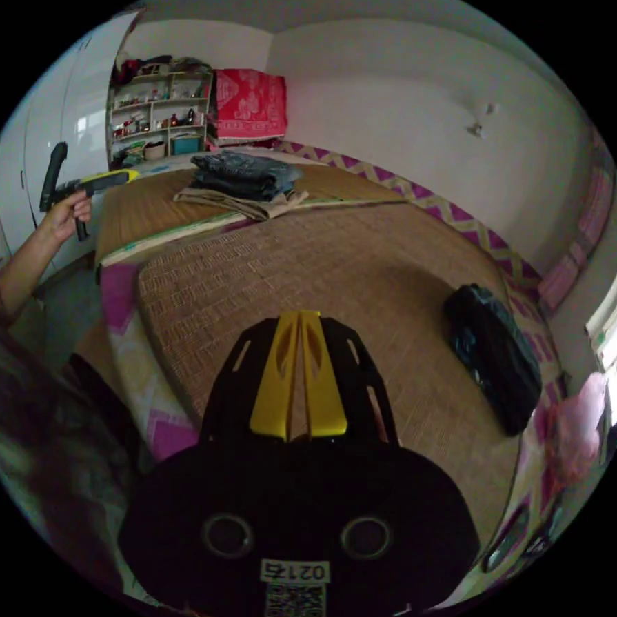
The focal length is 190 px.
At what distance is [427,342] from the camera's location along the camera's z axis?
1.343 ft

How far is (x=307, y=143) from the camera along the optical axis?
6.694ft

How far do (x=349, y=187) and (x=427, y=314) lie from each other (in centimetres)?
121.5

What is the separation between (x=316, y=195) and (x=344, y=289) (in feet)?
2.397

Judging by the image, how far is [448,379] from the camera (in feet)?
1.151

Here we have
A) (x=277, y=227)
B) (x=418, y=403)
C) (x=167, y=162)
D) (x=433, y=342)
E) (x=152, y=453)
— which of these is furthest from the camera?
(x=167, y=162)

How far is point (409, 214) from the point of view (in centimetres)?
121.2

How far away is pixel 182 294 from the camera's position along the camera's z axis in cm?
35.9

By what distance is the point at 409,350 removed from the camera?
383 millimetres

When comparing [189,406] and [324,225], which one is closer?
[189,406]

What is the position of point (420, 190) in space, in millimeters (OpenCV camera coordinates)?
(1118, -1174, 1580)

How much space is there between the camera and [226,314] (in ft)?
1.151

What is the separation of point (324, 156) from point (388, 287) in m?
2.355

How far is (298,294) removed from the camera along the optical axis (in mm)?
419

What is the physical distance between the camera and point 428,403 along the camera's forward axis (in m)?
0.304

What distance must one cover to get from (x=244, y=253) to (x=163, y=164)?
6.174 feet

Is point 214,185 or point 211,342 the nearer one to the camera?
point 211,342

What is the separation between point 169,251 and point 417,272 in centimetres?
78.1

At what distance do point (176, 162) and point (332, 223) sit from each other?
179.9 cm

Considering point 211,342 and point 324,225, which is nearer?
point 211,342

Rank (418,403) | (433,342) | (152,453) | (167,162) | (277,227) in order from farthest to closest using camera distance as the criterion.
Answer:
(167,162)
(277,227)
(433,342)
(418,403)
(152,453)

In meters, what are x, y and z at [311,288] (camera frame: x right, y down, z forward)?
(0.008, -0.045, 0.442)

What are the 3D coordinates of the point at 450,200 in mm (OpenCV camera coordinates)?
(1362, -1036, 1430)
